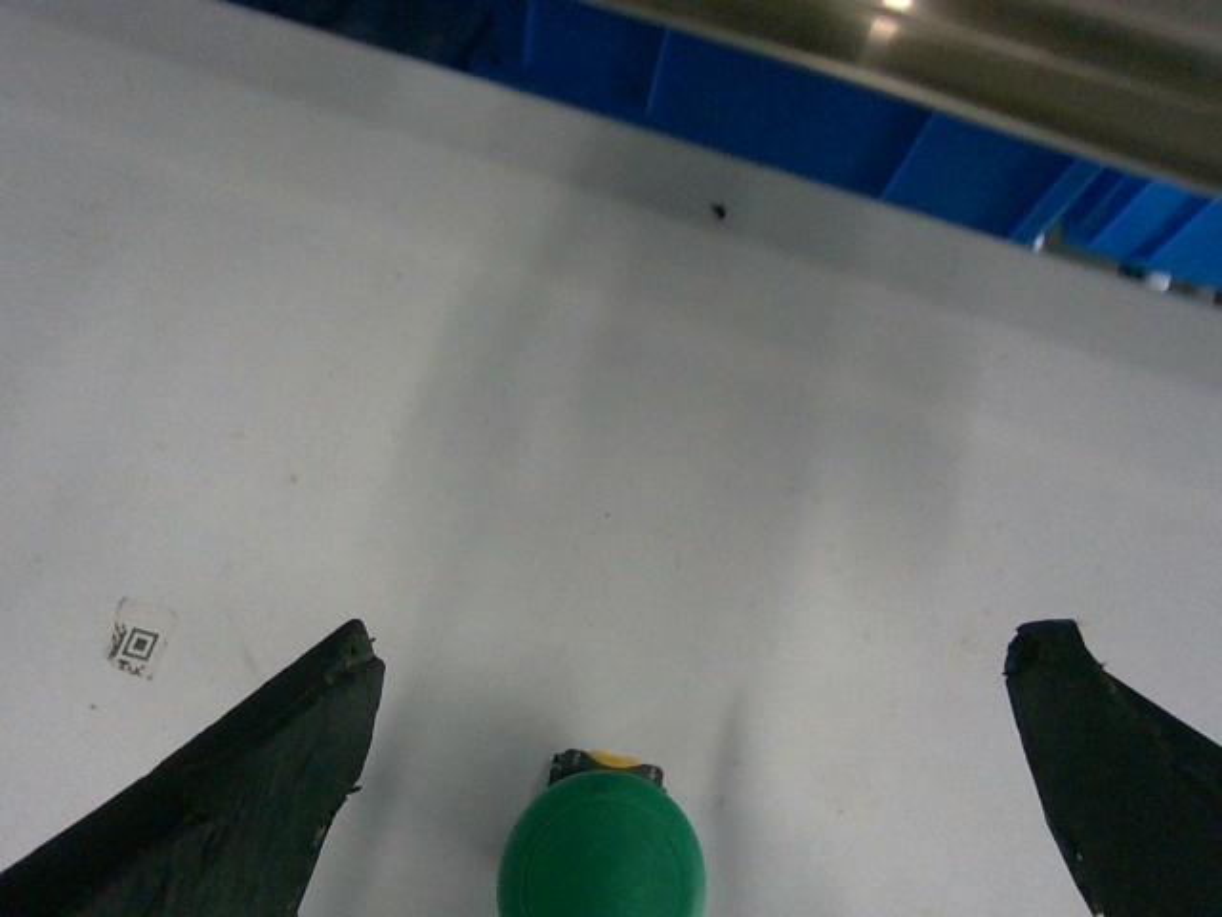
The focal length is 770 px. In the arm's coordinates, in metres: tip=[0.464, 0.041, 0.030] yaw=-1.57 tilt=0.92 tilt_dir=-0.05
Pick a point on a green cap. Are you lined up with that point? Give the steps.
Green cap: pixel (602, 866)
Where the gripper would land if it went straight down: (628, 722)
Gap right in the picture ~ -0.009 m
Gap up in the picture ~ -0.031 m
Picture right, in the arm's axes = (cos(yaw), sin(yaw)) = (cos(-1.57), sin(-1.57)) = (0.001, -1.000)
Picture up, in the arm's axes = (-sin(yaw), cos(yaw)) = (1.000, 0.001)
Move = gap right * picture right + gap up * picture up = -0.009 * (0.001, -1.000) + (-0.031) * (1.000, 0.001) = (-0.031, 0.009) m
Goal = tip + move = (0.464, 0.041) + (-0.031, 0.009) = (0.433, 0.050) m
Distance to move = sqrt((-0.031)**2 + 0.009**2) = 0.032 m
Lined up (within 0.02 m)? 0.032 >= 0.02, so no
